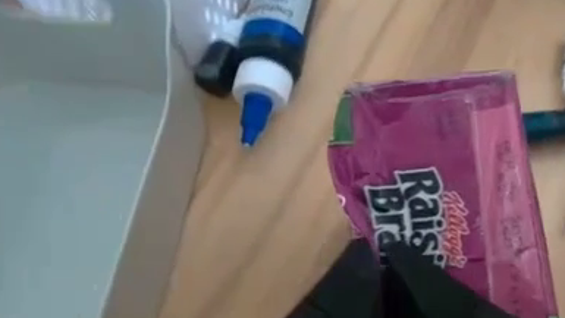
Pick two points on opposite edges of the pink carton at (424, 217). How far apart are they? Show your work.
Real span ≈ 4.2 cm
Edge pixels: (355, 230), (536, 197)
Span in pixels = √((536 − 355)² + (230 − 197)²) = 184 px
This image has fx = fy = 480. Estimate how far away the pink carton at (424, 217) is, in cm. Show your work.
Distance = focal length × real span / span in pixels = 480 × 4.2 / 184 = 11.0 cm
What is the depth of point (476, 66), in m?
0.243
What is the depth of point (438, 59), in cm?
24.6
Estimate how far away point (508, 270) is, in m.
0.102
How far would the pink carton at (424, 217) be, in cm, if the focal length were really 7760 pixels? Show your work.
Distance = focal length × real span / span in pixels = 7760 × 4.2 / 184 = 177.1 cm
